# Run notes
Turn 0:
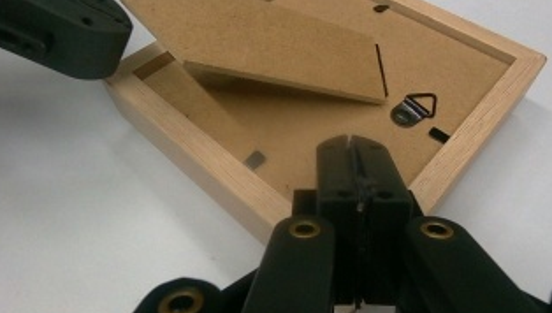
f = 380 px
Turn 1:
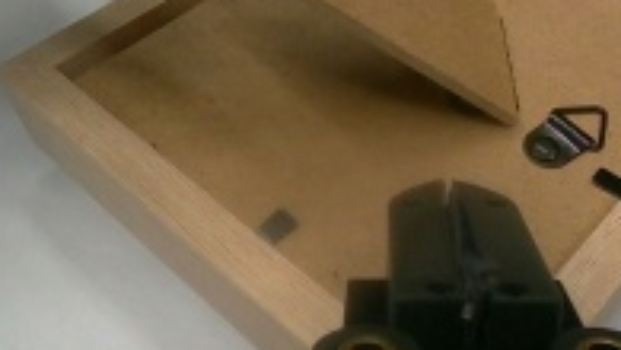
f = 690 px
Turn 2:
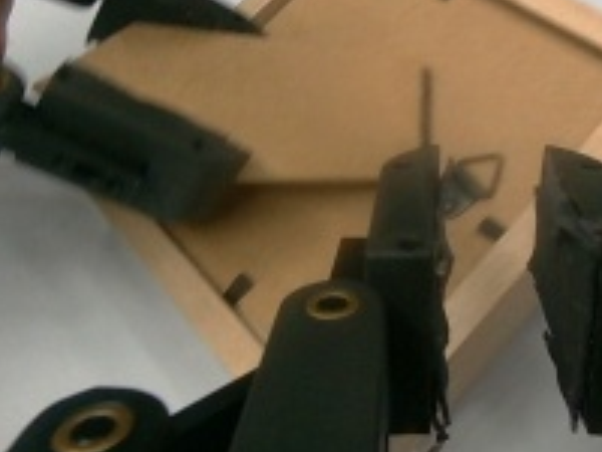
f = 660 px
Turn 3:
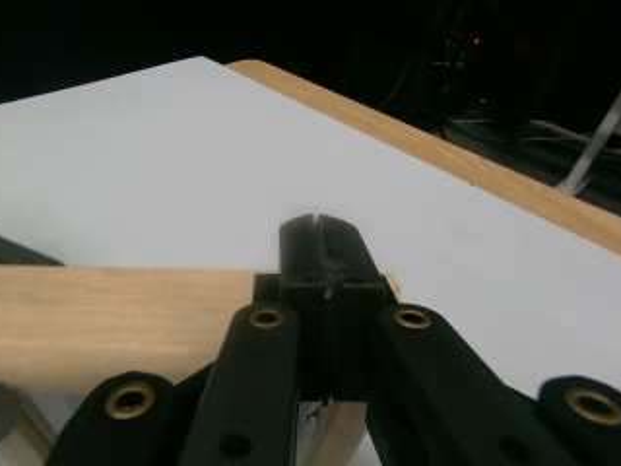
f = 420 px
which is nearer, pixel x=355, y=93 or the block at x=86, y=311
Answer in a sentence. The block at x=86, y=311 is closest.
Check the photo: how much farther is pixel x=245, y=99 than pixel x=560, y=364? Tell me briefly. 22.4cm behind.
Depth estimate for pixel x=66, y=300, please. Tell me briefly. Roughly 10.0cm from the viewpoint.
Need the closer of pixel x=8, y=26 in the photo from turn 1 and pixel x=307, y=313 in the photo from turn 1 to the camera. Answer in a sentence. The closer one is pixel x=307, y=313 in the photo from turn 1.
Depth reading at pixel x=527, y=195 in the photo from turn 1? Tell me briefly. Close to 12.2cm.
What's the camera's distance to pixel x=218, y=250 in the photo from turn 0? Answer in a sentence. Its depth is about 13.3cm.
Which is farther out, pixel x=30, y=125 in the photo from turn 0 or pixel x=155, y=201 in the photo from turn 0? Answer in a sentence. I'd go with pixel x=30, y=125 in the photo from turn 0.
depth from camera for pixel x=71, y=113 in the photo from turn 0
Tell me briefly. About 17.6cm from the camera.
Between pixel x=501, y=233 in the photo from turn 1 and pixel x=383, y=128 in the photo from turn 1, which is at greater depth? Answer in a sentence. That's pixel x=383, y=128 in the photo from turn 1.
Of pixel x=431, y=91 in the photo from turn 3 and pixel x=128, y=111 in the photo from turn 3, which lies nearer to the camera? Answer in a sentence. That's pixel x=128, y=111 in the photo from turn 3.
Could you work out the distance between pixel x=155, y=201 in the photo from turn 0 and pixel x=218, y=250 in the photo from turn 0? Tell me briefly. roughly 3.2cm
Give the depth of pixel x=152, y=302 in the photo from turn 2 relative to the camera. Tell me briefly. 19.7cm from the camera.
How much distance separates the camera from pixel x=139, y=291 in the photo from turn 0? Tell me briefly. Roughly 12.7cm from the viewpoint.
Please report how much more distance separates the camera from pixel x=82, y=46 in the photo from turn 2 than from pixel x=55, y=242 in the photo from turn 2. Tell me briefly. About 6.2cm further away.
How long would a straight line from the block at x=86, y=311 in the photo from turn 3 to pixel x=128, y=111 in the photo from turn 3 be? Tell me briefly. 39.0cm or so.
